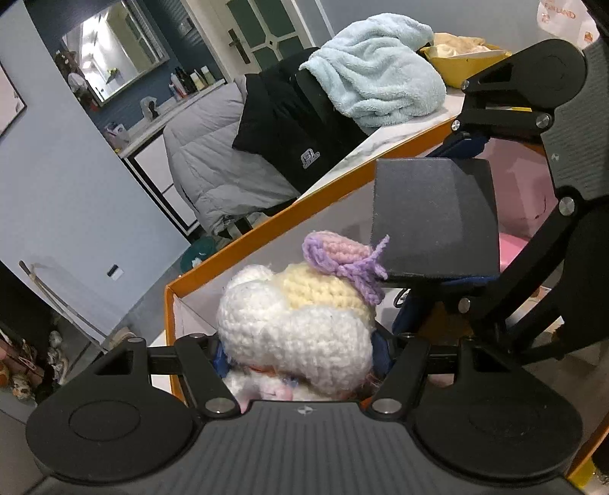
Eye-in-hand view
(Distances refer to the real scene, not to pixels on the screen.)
straight-line distance pixel x=160, y=371 to pixel x=327, y=332:
6 cm
depth separation pixel x=397, y=376 to the orange-edged box located at x=267, y=225:
12 cm
greater camera distance (pixel x=247, y=160, pixel x=330, y=65):
pixel x=247, y=160
